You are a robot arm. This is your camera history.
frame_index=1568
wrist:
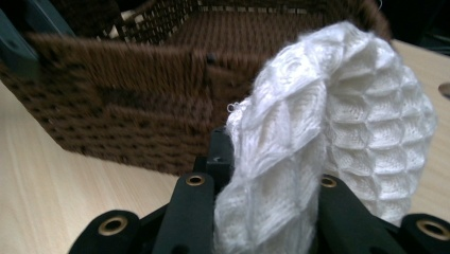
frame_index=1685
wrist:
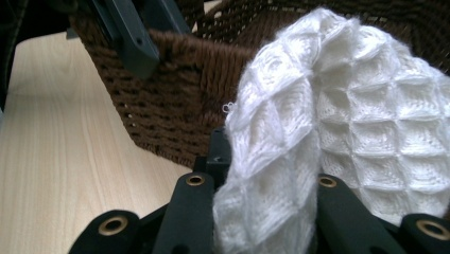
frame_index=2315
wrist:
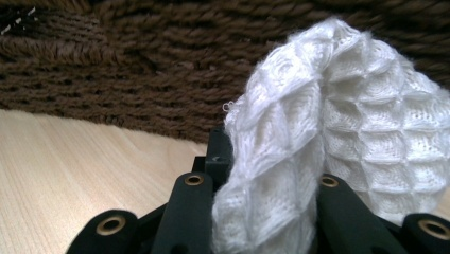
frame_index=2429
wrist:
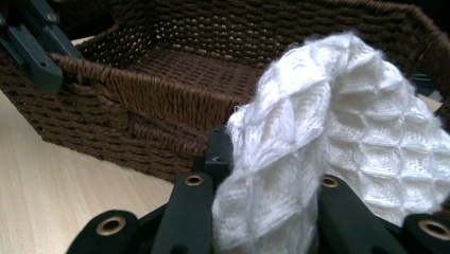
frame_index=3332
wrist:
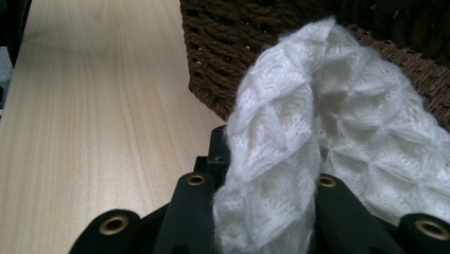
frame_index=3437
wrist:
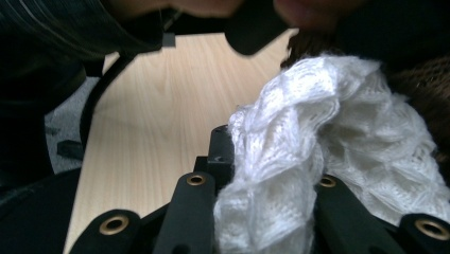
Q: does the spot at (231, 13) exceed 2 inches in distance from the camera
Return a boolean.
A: True
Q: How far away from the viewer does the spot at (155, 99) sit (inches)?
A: 9.9 inches.
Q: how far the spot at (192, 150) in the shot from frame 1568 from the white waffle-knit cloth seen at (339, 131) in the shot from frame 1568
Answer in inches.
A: 4.4 inches.
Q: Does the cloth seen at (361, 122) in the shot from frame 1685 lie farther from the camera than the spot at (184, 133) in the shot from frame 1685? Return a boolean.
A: False
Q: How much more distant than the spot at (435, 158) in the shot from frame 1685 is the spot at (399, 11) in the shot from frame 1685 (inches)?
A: 11.2 inches.
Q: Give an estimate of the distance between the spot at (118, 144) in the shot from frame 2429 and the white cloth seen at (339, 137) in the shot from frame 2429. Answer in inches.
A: 7.2 inches.
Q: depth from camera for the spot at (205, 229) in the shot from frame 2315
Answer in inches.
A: 2.2 inches.
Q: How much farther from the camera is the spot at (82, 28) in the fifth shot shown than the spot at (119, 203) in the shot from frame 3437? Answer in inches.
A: 2.7 inches.
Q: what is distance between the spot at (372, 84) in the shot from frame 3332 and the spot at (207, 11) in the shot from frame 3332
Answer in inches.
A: 3.6 inches.
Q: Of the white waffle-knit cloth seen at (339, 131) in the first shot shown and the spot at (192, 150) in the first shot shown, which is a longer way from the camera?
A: The spot at (192, 150) in the first shot shown.
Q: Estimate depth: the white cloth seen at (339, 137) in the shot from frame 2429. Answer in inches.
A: 3.7 inches.
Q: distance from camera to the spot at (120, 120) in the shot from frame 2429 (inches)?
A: 6.9 inches.
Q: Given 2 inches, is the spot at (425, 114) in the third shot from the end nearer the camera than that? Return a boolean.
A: False
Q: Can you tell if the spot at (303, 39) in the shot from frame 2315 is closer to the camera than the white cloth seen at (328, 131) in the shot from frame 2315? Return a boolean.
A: True
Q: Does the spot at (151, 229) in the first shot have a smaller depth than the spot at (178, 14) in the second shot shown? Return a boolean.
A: True
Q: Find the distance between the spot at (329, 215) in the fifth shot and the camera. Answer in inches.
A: 2.4 inches.
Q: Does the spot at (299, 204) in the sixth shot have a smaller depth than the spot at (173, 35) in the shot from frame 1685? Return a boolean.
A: True
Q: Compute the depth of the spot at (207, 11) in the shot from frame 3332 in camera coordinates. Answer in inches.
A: 4.9 inches.
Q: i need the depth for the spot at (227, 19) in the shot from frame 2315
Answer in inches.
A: 3.4 inches.
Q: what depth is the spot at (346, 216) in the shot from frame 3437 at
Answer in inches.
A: 2.3 inches.
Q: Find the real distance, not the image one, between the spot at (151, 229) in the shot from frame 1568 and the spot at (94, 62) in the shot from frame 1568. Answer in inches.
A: 4.2 inches.
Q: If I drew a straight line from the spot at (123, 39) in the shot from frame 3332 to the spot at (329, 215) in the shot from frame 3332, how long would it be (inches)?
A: 9.2 inches.
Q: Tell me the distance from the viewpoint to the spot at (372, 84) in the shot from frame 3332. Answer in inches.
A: 2.9 inches.
